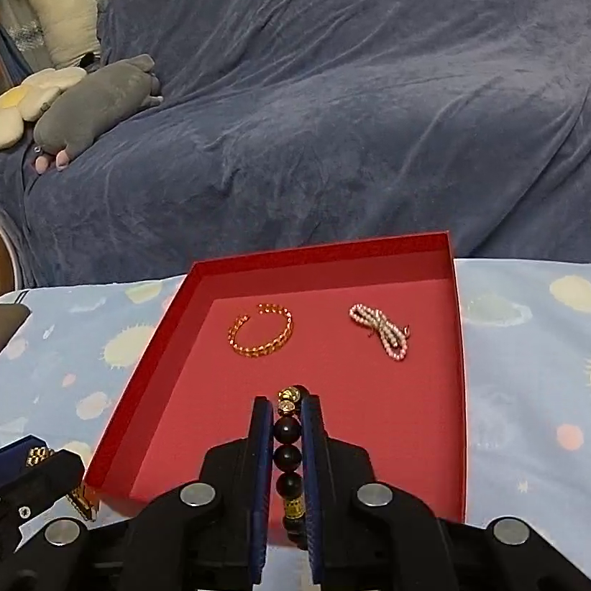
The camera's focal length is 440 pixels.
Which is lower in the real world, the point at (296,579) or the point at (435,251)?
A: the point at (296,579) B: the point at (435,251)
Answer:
A
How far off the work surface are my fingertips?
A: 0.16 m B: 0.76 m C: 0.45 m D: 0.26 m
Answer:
A
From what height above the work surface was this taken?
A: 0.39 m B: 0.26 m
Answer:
B
